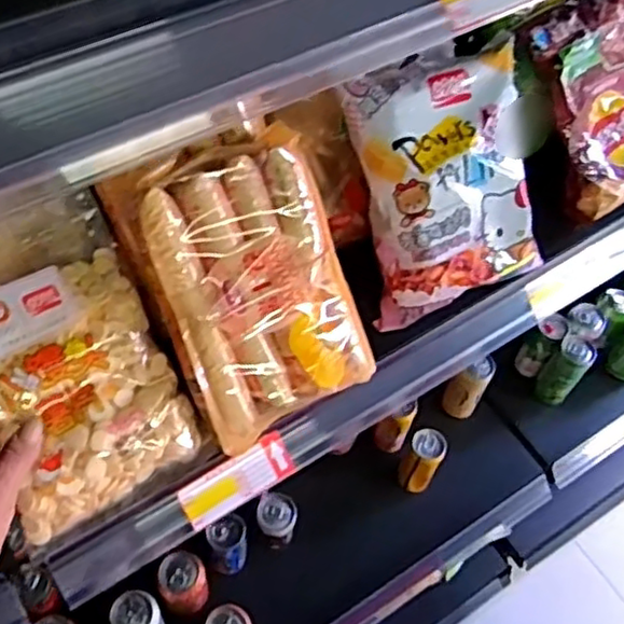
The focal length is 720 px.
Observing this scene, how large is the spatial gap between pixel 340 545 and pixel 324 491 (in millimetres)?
86

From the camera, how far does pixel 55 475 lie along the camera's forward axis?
48.8 centimetres

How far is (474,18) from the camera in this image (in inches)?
10.75

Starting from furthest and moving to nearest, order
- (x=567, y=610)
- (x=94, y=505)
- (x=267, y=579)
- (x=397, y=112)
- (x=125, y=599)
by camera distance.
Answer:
(x=567, y=610), (x=267, y=579), (x=125, y=599), (x=397, y=112), (x=94, y=505)

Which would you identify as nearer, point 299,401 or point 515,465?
point 299,401

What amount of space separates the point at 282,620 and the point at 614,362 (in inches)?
28.15

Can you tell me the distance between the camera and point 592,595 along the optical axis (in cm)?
151.8

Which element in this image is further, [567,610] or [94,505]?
[567,610]

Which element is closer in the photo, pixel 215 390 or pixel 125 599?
pixel 215 390

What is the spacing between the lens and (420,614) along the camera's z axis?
137.5 cm

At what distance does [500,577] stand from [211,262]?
45.47 inches

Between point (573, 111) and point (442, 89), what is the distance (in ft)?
0.554

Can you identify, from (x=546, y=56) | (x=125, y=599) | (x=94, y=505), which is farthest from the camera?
(x=125, y=599)

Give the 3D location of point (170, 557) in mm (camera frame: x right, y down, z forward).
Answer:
(-187, 326, 956)

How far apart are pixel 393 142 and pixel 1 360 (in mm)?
332

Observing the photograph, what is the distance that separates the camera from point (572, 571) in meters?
1.586

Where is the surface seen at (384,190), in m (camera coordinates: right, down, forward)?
(0.059, -0.099, 0.589)

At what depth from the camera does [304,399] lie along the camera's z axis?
0.561 metres

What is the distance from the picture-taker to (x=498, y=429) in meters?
1.248

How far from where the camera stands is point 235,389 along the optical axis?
52.7 centimetres

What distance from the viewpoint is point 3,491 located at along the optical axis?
427 mm

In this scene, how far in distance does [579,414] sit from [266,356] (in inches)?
33.58

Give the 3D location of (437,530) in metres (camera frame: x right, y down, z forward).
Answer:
(0.196, 0.344, 1.142)
